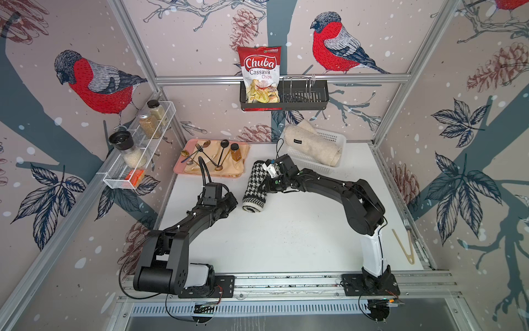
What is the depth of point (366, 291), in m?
0.72
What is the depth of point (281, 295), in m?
0.73
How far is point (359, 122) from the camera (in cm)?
119.8
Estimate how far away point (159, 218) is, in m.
0.98
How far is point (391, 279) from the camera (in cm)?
75.5
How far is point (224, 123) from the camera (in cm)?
118.2
